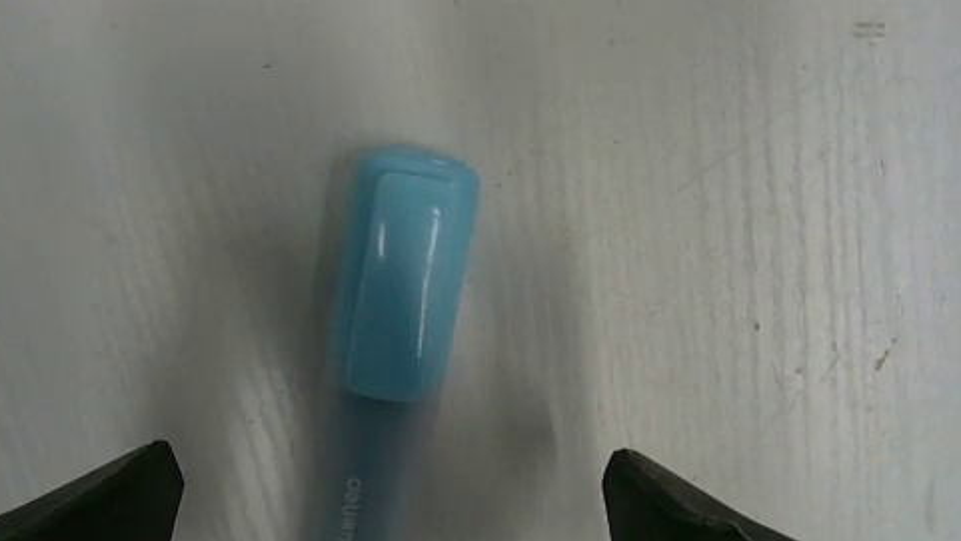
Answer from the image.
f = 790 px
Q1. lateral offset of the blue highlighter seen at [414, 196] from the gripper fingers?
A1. Right 0.2 inches

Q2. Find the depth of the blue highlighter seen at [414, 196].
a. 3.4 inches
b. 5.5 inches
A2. b.

